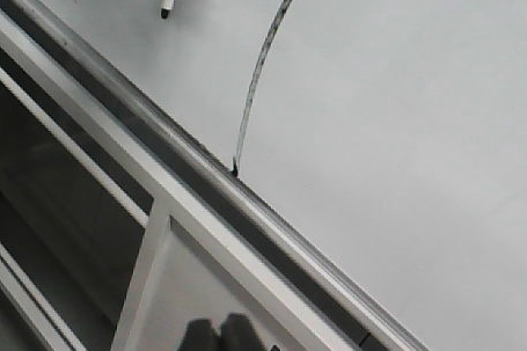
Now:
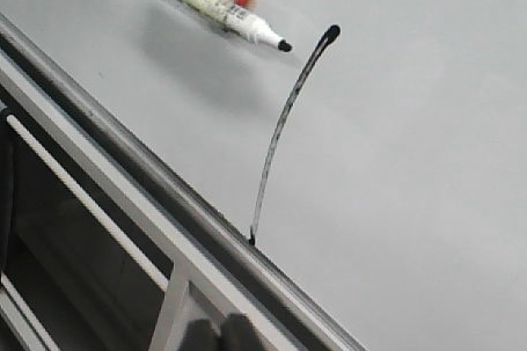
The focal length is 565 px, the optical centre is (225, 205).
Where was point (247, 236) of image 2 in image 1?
[230, 168]
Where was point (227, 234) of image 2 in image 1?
[209, 165]
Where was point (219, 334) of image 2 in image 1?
on the gripper
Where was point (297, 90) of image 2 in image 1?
[282, 11]
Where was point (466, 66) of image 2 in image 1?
out of view
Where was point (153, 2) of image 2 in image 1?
out of view
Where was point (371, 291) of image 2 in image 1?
[354, 219]
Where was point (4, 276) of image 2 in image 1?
out of view
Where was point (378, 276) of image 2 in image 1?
[362, 203]
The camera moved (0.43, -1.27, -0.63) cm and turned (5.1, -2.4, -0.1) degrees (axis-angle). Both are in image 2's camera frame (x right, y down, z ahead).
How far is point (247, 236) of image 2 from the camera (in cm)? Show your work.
Same point in image 1: (230, 168)
Lens distortion: small
Corrected for the turn = (230, 168) rotated by (-5.1, 2.4, 0.1) degrees = (254, 218)
Disparity in y = 218 - 236 = -18 px
Pixels from centre = 218 - 205 = 13 px
Depth = (focal length * move down - pixels from centre * move ahead) / disparity = (565 * (-1.27) - 13 * (-0.63)) / (-18) = (-717.55 - (-8.19)) / (-18) = -709.36 / (-18) = 39.4 cm
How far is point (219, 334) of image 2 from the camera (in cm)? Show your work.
Same point in image 1: it moves with the camera, so can't triangulate
Depth ≈ 10.7 cm
